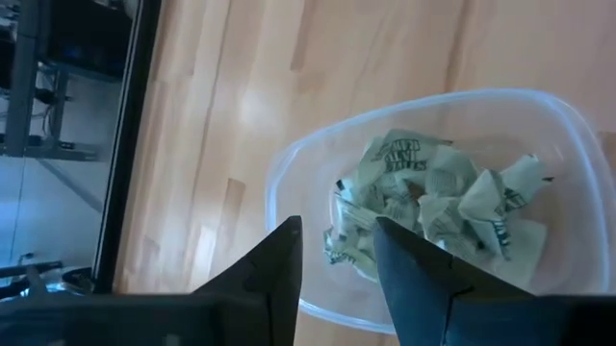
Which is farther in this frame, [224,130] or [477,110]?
[224,130]

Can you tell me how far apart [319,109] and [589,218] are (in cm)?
15.8

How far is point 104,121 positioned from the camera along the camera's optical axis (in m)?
2.341

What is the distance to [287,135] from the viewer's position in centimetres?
23.5

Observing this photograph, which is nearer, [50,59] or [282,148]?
[282,148]

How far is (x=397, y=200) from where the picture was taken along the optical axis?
15.1 cm

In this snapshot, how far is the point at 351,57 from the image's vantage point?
0.206 meters

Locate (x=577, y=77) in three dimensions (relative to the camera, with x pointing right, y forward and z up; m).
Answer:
(0.119, 0.137, 0.044)

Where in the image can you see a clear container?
[308,164]

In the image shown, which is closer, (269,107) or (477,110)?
(477,110)

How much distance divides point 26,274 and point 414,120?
12.448 ft

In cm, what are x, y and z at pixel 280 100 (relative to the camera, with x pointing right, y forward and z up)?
(-2.3, 24.1, 5.9)

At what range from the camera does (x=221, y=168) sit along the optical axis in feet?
0.917

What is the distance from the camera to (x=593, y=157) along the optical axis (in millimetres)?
132

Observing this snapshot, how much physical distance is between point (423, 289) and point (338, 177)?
5.50 inches

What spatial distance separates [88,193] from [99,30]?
123.9 cm

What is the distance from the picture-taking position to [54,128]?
2.364 metres

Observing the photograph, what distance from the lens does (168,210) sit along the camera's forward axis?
32.9cm
